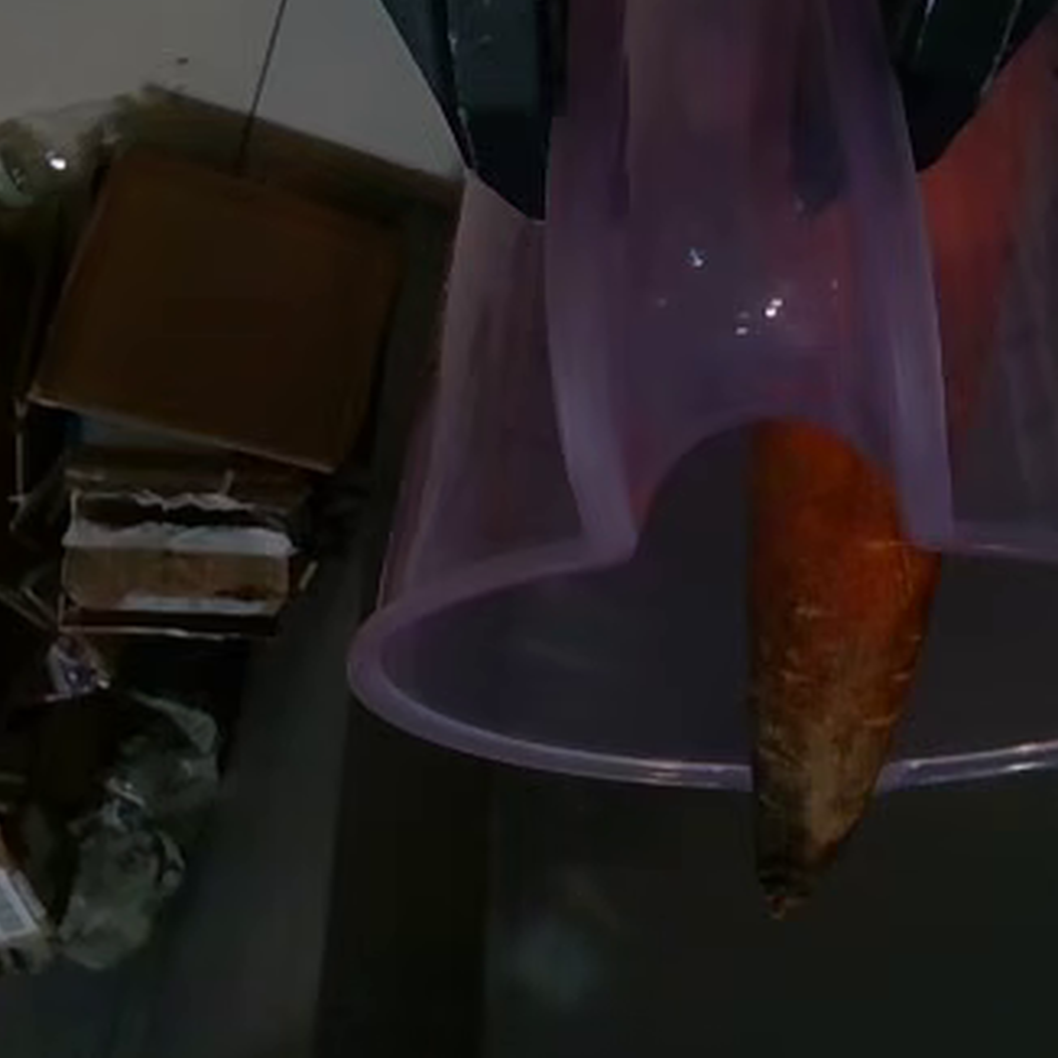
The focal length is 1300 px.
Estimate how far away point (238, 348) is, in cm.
92.2
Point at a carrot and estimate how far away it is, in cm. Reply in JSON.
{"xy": [842, 592], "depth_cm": 11.7}
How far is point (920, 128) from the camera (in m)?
0.086
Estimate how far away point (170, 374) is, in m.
0.893
